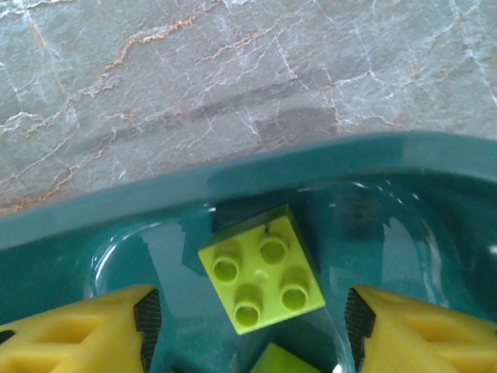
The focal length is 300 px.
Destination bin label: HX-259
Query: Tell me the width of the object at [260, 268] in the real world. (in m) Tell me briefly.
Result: The object at [260, 268] measures 0.031 m across.
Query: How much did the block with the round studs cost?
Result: Can't tell from the photo.
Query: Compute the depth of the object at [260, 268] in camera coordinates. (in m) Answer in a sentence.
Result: The distance from the camera to the object at [260, 268] is 0.097 m.
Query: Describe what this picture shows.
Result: A yellow-green toy brick with four round studs sits in a dark teal container on a grey veined surface, with part of another green piece below it and yellow gripper fingers on either side.
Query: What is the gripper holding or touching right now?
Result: The gripper isn't holding anything; its fingers are open.
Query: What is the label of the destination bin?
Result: The destination bin label is HX-259.
